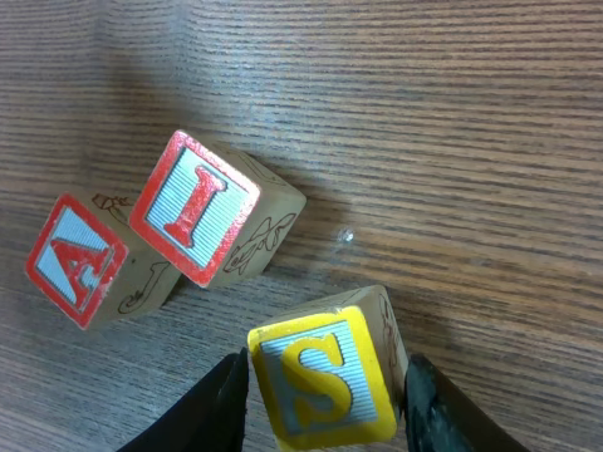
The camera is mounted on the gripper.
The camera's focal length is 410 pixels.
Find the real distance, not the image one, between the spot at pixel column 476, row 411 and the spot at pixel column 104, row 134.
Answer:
14.7 centimeters
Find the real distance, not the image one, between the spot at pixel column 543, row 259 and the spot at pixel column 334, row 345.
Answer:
5.9 centimeters
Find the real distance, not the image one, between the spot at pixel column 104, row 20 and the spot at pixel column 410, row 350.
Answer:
15.5 centimeters
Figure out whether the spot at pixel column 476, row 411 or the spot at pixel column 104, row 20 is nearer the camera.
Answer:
the spot at pixel column 476, row 411
